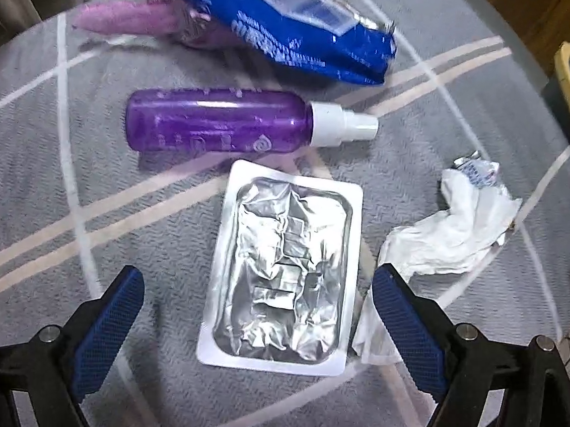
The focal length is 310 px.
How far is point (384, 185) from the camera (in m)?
0.158
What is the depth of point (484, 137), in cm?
17.2
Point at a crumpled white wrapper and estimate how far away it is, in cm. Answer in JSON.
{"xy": [454, 226], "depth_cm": 13.4}
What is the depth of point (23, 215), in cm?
14.1
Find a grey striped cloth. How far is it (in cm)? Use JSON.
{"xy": [26, 211], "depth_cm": 14.2}
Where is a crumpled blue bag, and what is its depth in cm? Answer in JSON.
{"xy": [263, 0], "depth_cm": 14.5}
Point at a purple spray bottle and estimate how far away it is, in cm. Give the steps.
Pixel: (222, 120)
Opposite edges: (251, 90), (251, 152)
Size in the image = 152 − 90 = 62 px
Real size ≈ 3.0 cm
Depth = focal length × real size / size in the image = 310 × 3.0 / 62 = 15.0 cm
